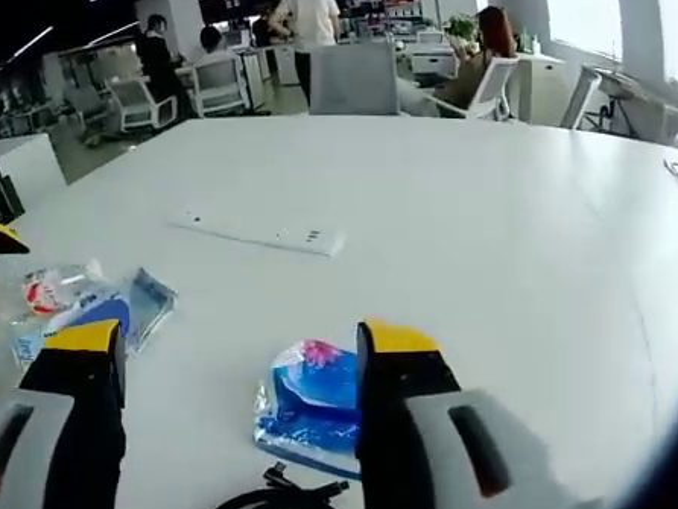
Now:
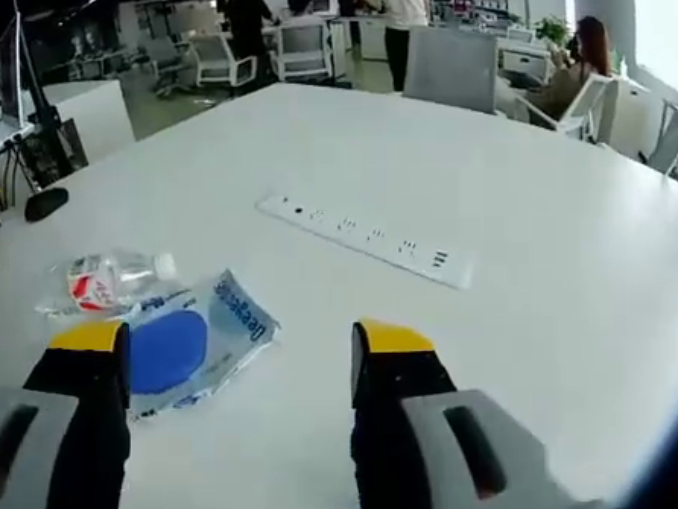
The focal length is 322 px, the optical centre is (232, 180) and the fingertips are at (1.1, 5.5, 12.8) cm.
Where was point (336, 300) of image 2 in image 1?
[226, 276]
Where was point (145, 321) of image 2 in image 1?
[82, 313]
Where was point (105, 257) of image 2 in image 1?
[49, 269]
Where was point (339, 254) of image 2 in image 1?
[230, 245]
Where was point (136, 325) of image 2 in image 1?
[77, 317]
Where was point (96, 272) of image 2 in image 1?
[43, 280]
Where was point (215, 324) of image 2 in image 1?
[134, 305]
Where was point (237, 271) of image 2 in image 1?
[147, 266]
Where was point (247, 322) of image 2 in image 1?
[155, 297]
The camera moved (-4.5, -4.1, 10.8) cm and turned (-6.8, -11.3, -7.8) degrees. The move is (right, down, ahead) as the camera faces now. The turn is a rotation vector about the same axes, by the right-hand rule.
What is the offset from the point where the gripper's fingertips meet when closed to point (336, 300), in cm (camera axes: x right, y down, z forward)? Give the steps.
Same point in image 1: (226, 276)
Lens distortion: too large to triangulate
Depth by eye: about 29.1 cm
Right of the camera: about 10.3 cm
Down from the camera: about 11.9 cm
Offset = (right, down, depth) - fingertips = (10.3, 11.9, 29.1) - (1.1, 5.5, 12.8) = (9.2, 6.4, 16.3) cm
Between the fingers? no
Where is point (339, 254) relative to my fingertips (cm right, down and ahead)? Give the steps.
Same point in image 1: (230, 245)
Lens distortion: too large to triangulate
Depth by eye: about 34.6 cm
Right of the camera: about 12.2 cm
Down from the camera: about 8.5 cm
Offset = (right, down, depth) - fingertips = (12.2, 8.5, 34.6) - (1.1, 5.5, 12.8) = (11.1, 3.0, 21.8) cm
Between the fingers? no
